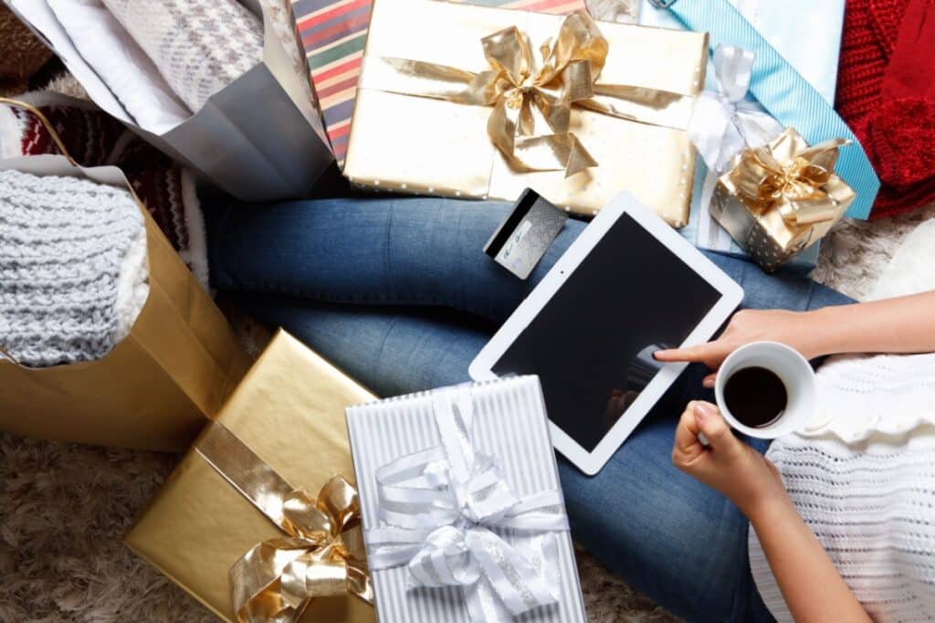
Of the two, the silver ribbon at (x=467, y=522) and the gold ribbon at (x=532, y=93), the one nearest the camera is the silver ribbon.
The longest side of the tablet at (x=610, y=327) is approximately twenty-five centimetres.
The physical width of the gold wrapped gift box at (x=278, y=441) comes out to twenty-seven centimetres.
